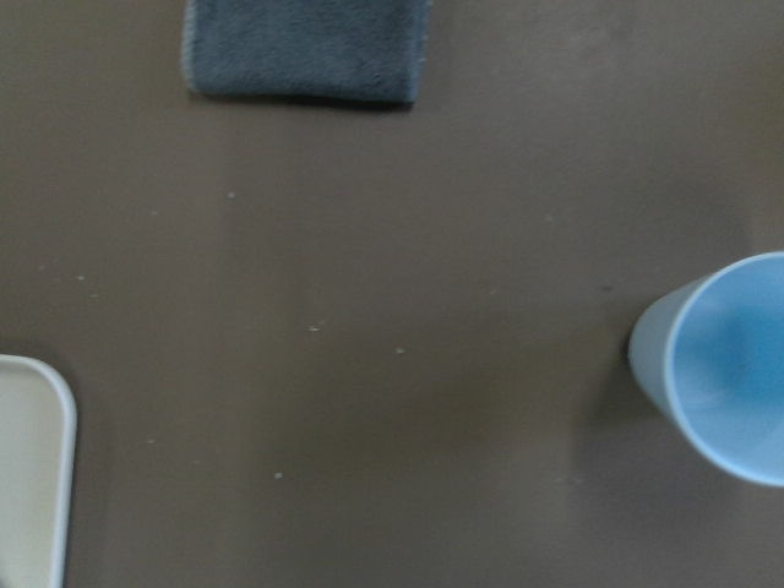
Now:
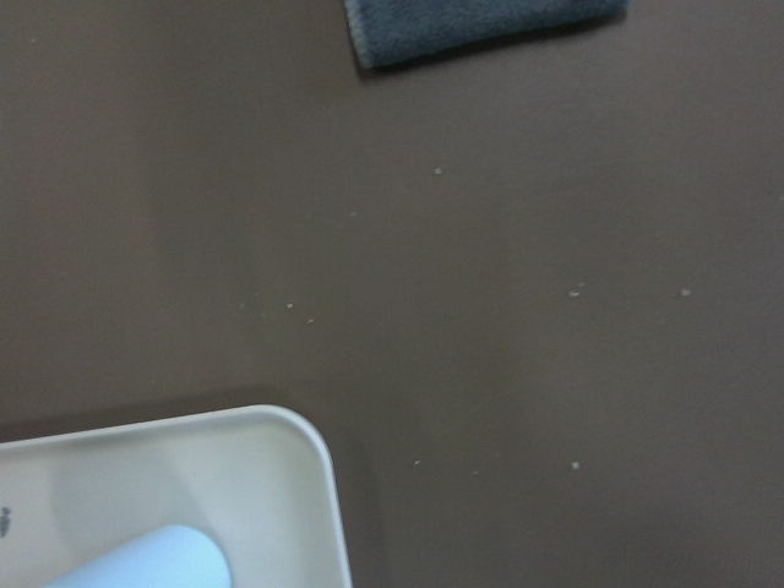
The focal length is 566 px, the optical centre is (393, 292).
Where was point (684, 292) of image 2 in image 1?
[398, 350]
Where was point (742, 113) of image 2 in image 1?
[481, 213]
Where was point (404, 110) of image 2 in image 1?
[217, 136]
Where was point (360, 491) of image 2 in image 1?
[98, 454]
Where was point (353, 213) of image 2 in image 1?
[153, 212]
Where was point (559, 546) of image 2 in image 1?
[248, 541]
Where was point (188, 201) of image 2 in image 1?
[19, 164]
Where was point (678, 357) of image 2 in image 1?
[381, 402]
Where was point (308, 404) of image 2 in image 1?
[73, 368]
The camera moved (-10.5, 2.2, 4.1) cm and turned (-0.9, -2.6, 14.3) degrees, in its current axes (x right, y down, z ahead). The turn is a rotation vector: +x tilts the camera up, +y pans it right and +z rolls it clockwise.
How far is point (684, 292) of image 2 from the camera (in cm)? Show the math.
Match in image 1: (398, 350)
Lens distortion: small
Without the rotation = (398, 350) rotated by (0.9, 2.6, -14.3) degrees = (437, 335)
Shift in x = 437 - 684 = -247 px
Pixels from centre = 437 - 393 = 44 px
Depth = (focal length * move right - pixels from centre * move ahead) / shift = (566 * (-10.5) - 44 * 4.1) / (-247) = (-5943 - 180.4) / (-247) = -6123.4 / (-247) = 24.8 cm
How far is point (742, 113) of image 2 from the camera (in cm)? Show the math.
Match in image 1: (481, 213)
Lens distortion: small
Without the rotation = (481, 213) rotated by (0.9, 2.6, -14.3) degrees = (484, 181)
Shift in x = 484 - 742 = -258 px
Pixels from centre = 484 - 393 = 91 px
Depth = (focal length * move right - pixels from centre * move ahead) / shift = (566 * (-10.5) - 91 * 4.1) / (-258) = (-5943 - 373.1) / (-258) = -6316.1 / (-258) = 24.5 cm
